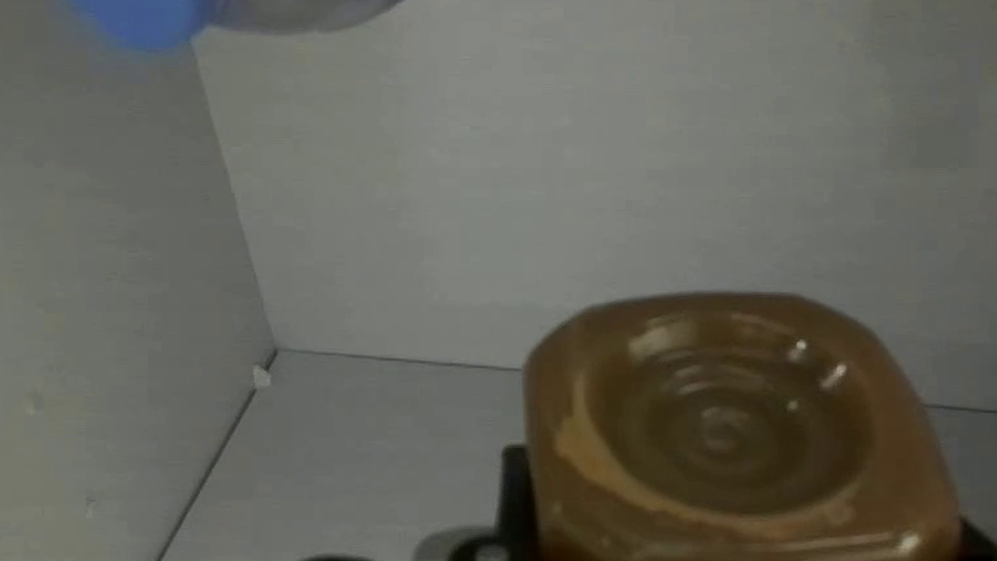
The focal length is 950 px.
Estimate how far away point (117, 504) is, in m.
0.443
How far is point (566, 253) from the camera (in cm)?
52.0
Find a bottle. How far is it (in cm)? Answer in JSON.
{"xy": [749, 508], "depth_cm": 12.6}
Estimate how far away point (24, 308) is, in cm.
36.9
